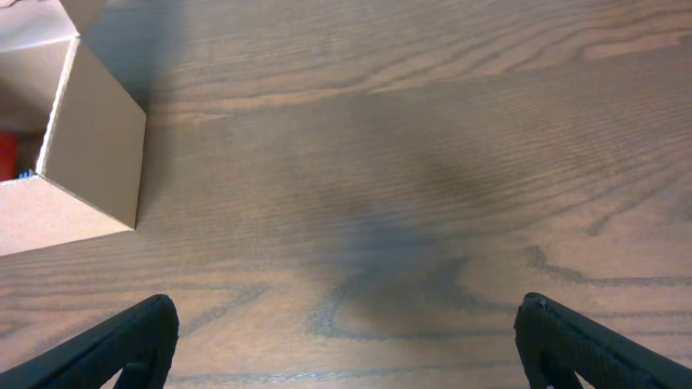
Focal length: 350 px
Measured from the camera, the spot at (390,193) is 0.303 m away.
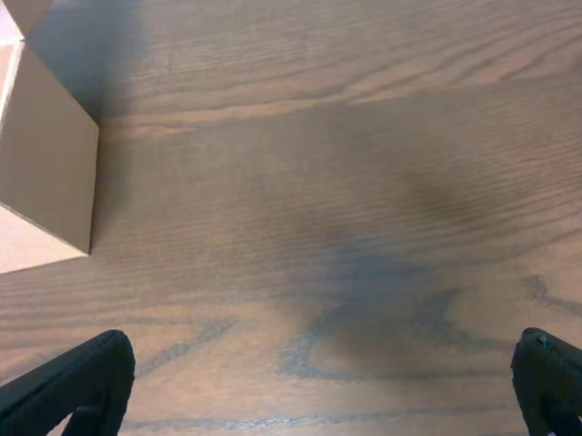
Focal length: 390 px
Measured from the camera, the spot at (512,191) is 0.292 m away.
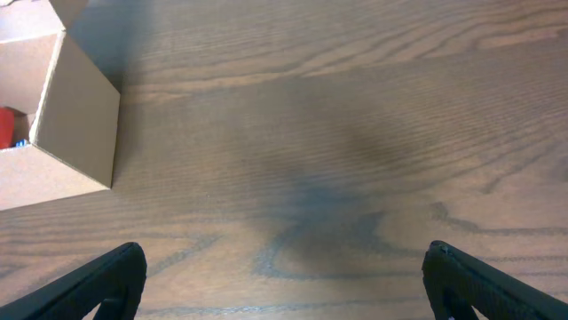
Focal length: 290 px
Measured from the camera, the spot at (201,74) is 0.372 m away.
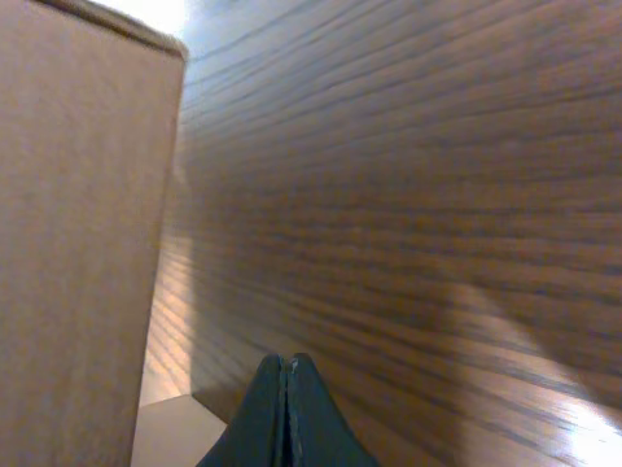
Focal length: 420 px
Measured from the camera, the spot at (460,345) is 0.110 m away.
